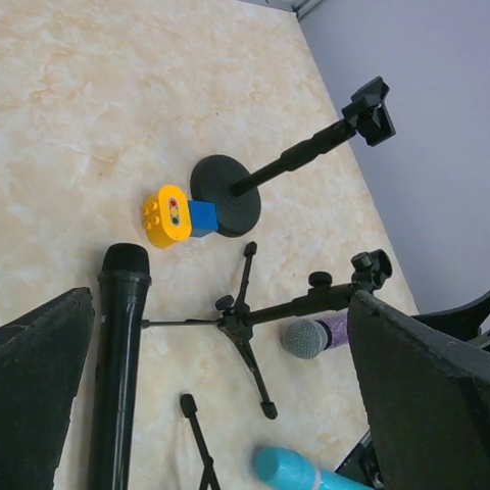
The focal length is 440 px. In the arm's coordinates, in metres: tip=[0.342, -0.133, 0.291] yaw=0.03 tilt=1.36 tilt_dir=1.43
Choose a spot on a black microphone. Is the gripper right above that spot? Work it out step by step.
Black microphone: at (126, 280)
Spot straight below the gripper: (1, 384)
Error right in the image ≈ 0.077 m
Error up in the image ≈ 0.093 m
Image right, in the arm's axes = (cos(yaw), sin(yaw)) = (cos(0.03), sin(0.03)) = (1.000, 0.030)
Image up, in the arm's axes = (-sin(yaw), cos(yaw)) = (-0.030, 1.000)
Move = error right · image right + error up · image up = 0.077 · (1.000, 0.030) + 0.093 · (-0.030, 1.000) = (0.074, 0.095) m
Target = tip + move = (0.342, -0.133) + (0.074, 0.095) = (0.416, -0.038) m
Length of the move = √(0.074² + 0.095²) = 0.120 m
Lined up (within 0.02 m)? 0.120 ≥ 0.02, so no
